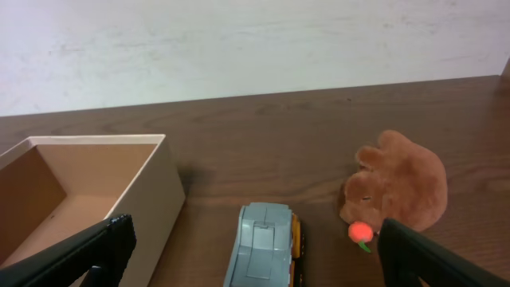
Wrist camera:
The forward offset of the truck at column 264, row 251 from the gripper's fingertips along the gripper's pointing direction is 7.7 cm.
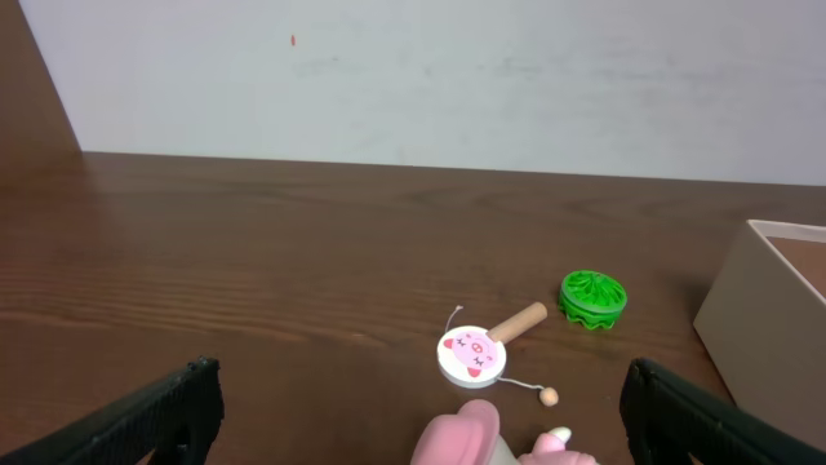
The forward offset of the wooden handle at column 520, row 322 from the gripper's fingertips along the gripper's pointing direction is 19.5 cm.
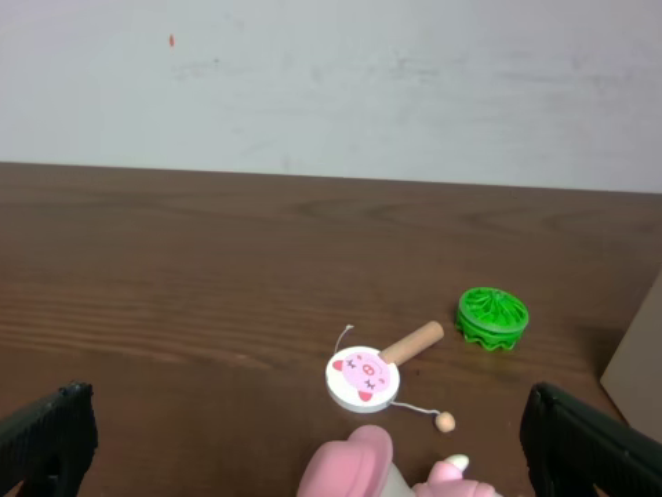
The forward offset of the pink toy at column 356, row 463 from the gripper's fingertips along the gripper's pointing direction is 7.0 cm.
